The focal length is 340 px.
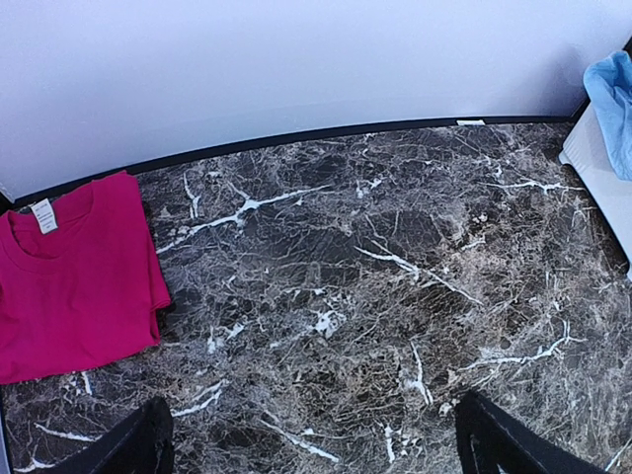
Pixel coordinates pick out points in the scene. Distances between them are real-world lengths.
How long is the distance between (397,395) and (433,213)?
228 millimetres

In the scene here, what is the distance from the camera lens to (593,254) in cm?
41.6

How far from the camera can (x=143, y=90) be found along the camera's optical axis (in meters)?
0.337

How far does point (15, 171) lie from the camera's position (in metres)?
0.348

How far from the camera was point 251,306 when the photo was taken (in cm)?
34.0

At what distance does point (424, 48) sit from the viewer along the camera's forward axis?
39.3cm

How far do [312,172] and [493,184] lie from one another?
0.899ft

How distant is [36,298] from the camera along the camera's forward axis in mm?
284

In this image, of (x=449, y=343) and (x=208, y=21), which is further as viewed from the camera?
(x=449, y=343)

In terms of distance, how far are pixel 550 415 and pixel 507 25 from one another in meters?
0.533

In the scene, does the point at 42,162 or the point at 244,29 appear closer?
the point at 244,29

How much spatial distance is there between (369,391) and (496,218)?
0.293m

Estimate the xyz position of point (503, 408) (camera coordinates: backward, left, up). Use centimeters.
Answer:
(-30.6, -22.1, -19.2)

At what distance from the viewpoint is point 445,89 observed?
47.1cm

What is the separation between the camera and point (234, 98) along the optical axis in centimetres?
39.3

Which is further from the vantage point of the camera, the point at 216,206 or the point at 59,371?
the point at 216,206

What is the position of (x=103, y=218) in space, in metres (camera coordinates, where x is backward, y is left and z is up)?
(-0.337, 0.232, 0.022)
